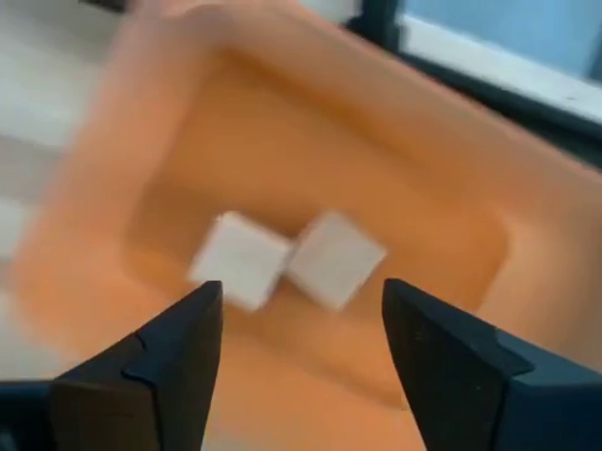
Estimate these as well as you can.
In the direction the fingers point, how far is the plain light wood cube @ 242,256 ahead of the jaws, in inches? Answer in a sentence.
Along where the gripper points, the separation between its tips and the plain light wood cube @ 242,256 is 2.2 inches.
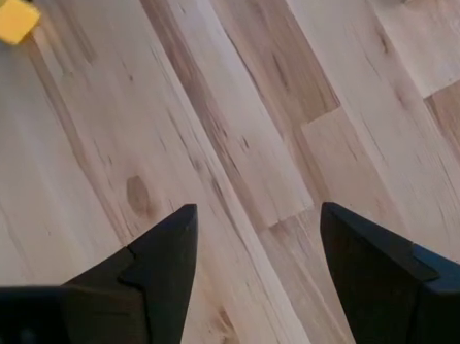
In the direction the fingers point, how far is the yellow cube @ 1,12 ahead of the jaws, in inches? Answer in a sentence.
Along where the gripper points, the separation between its tips and the yellow cube @ 1,12 is 5.5 inches.
